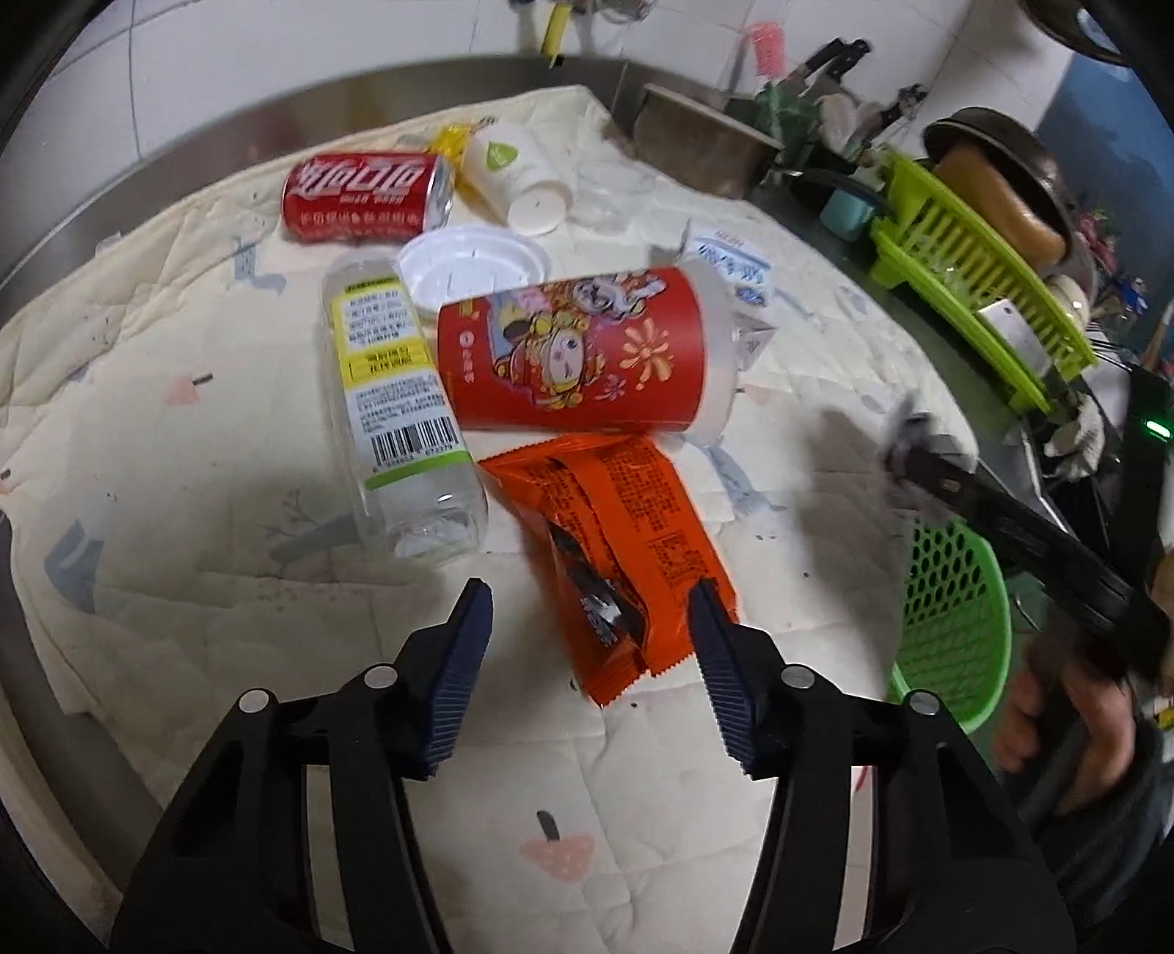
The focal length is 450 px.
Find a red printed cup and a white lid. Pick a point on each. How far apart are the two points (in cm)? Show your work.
Red printed cup: at (579, 352), depth ≈ 16.3 cm
White lid: at (469, 265), depth ≈ 26.1 cm
Gap across the image ≈ 11.5 cm
Depth gap = 26.1 − 16.3 = 9.8 cm
Total distance = √(gap across the image² + depth gap²) = √(11.5² + 9.8²) = 15.1 cm
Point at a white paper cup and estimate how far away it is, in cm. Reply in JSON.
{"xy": [513, 175], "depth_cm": 25.4}
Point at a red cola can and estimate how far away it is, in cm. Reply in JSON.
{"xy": [366, 195], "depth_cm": 21.0}
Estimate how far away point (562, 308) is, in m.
0.163
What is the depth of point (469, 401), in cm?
16.9
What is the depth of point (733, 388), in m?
0.174
